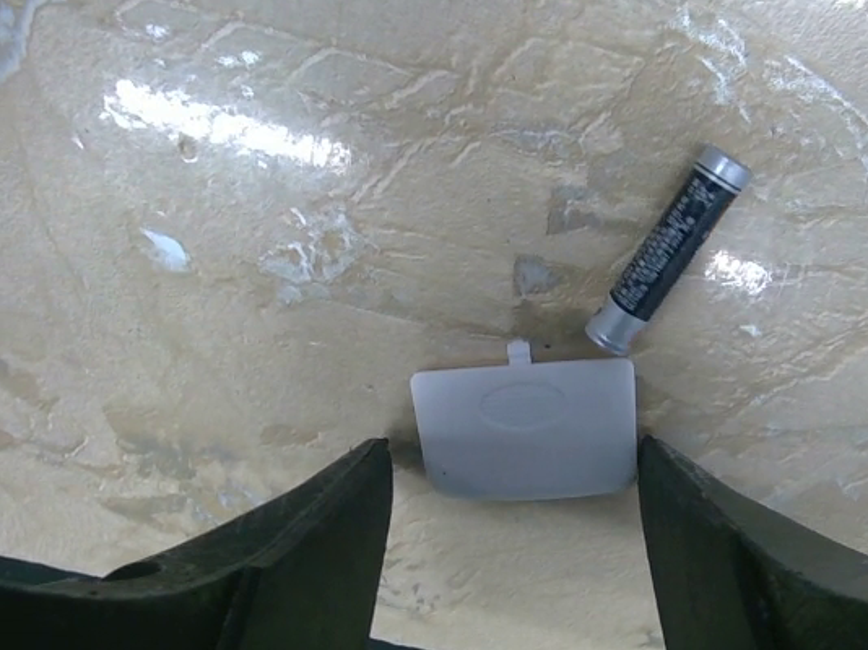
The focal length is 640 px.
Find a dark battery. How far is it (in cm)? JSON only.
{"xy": [719, 176], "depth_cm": 11.4}
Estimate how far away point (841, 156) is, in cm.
11.6
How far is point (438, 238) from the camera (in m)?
0.128
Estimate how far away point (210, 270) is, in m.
0.134
